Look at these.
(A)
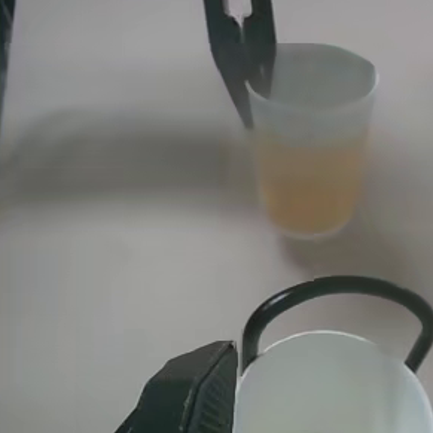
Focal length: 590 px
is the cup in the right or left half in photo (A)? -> right
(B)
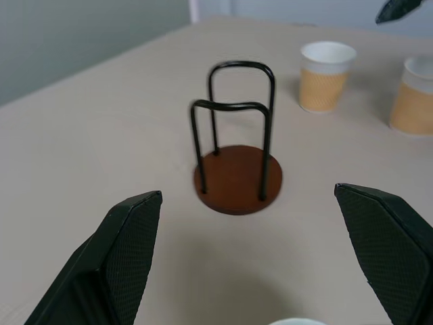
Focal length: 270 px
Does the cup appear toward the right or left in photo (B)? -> right
